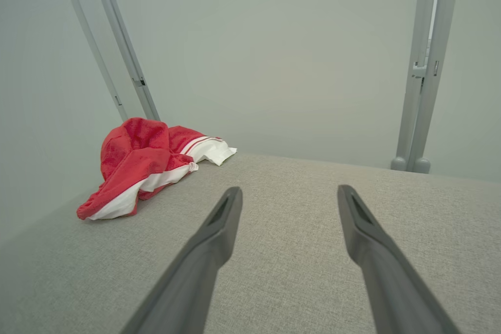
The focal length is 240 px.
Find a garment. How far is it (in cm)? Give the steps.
Position in the image: (152, 152)
Endpoints: (123, 123), (161, 189)
Size in the image = √((161 − 123)² + (189 − 123)²) = 76 px
Real size ≈ 13.4 cm
Distance = focal length × real size ÷ size in the image = 240 × 13.4 ÷ 76 = 42.3 cm
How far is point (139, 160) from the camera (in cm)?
38.5
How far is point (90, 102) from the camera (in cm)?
75.5
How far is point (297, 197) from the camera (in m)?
0.351
